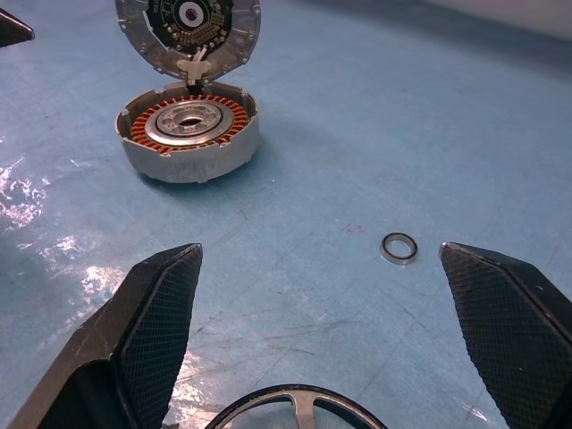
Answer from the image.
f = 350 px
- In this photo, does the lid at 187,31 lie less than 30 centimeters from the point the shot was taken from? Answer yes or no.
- Yes
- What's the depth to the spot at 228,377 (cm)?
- About 16.2 centimeters
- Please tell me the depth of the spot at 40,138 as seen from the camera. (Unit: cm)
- About 29.7 centimeters
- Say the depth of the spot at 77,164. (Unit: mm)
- About 270 millimeters
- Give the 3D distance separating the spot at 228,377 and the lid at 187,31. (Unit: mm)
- About 205 millimeters
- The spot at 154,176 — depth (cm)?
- About 24.0 centimeters
